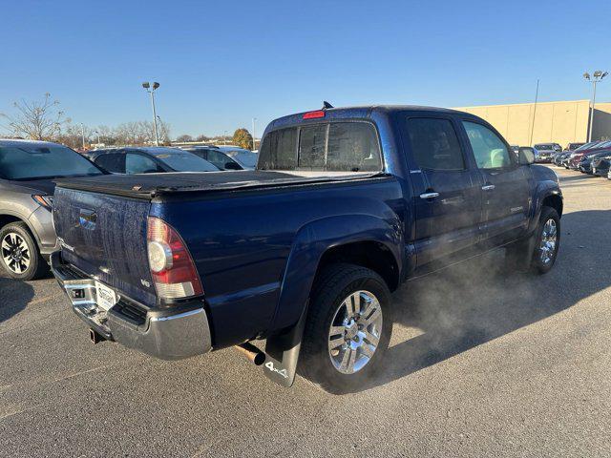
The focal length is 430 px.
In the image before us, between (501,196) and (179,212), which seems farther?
(501,196)

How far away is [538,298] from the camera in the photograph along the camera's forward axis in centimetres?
467

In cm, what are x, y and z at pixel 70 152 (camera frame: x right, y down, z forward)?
(-352, -115, 646)

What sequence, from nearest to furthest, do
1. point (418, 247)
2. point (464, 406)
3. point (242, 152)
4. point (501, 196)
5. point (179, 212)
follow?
point (179, 212), point (464, 406), point (418, 247), point (501, 196), point (242, 152)

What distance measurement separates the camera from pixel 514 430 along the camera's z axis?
8.36 ft

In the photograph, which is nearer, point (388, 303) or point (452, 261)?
point (388, 303)

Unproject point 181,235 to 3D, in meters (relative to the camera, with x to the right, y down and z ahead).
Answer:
(-0.60, 0.03, 2.09)

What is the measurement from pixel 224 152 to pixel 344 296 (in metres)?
12.4

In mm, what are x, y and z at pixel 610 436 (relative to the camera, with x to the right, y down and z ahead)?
(1749, 1190, 2477)

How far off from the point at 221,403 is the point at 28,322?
2500mm

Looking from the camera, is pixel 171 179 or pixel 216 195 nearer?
pixel 216 195

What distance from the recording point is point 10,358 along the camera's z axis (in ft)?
11.5

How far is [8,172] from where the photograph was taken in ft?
18.0

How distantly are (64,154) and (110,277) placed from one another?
4.60 m

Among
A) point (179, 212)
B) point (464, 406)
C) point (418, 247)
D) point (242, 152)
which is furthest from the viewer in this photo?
point (242, 152)

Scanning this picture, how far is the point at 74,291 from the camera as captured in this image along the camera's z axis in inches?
116

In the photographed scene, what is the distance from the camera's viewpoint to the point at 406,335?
3.84m

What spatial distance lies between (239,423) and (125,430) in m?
0.67

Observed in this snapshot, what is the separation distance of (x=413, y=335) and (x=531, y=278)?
242 centimetres

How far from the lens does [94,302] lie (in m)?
2.85

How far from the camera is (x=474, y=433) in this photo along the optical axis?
8.31 ft

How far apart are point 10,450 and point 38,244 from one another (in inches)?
127

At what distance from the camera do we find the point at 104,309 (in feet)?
9.13
